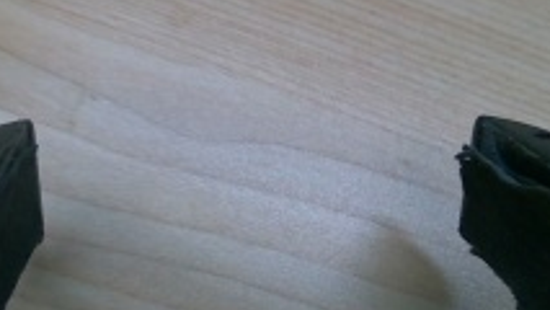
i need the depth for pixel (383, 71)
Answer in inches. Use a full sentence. Pixel (383, 71) sits 5.3 inches from the camera.
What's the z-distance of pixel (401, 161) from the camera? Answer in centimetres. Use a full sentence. The distance between the lens and pixel (401, 161) is 12.5 centimetres.
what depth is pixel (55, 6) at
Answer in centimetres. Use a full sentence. The camera is separated from pixel (55, 6) by 12.6 centimetres.
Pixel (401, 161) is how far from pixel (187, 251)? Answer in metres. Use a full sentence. The vector from pixel (187, 251) to pixel (401, 161) has a length of 0.050 metres.
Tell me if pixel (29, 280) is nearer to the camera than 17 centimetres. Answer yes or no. yes
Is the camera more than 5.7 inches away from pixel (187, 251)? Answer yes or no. no
